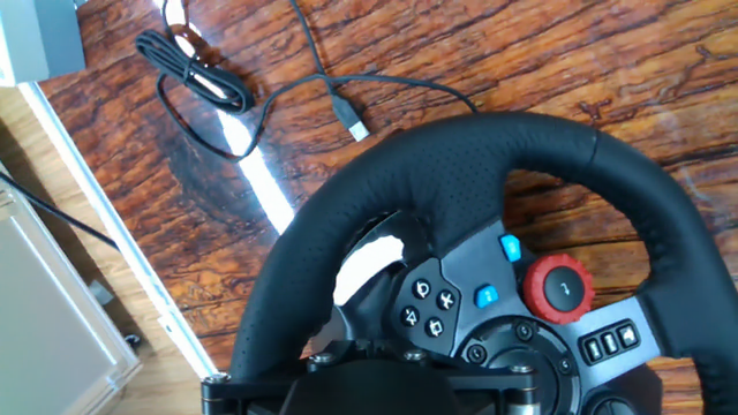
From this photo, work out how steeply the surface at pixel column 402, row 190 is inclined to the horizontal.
around 49 deg

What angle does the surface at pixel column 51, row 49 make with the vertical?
around 3 deg

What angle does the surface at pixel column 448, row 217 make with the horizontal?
around 33 deg

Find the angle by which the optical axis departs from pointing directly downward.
around 33 deg

